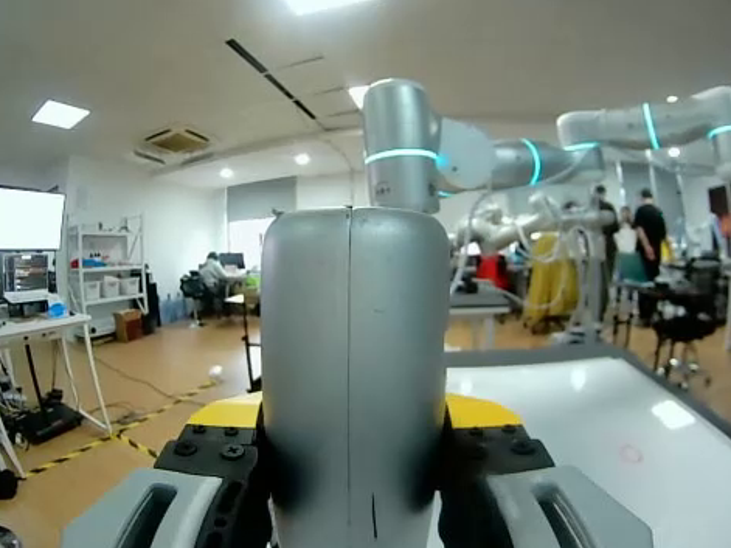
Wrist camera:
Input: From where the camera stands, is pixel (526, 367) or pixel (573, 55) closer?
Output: pixel (526, 367)
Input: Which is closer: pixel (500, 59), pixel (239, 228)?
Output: pixel (500, 59)
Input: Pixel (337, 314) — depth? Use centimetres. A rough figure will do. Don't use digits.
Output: seven centimetres
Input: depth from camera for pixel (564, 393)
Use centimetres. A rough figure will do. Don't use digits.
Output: forty-seven centimetres
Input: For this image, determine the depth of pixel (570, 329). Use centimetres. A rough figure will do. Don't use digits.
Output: two hundred five centimetres
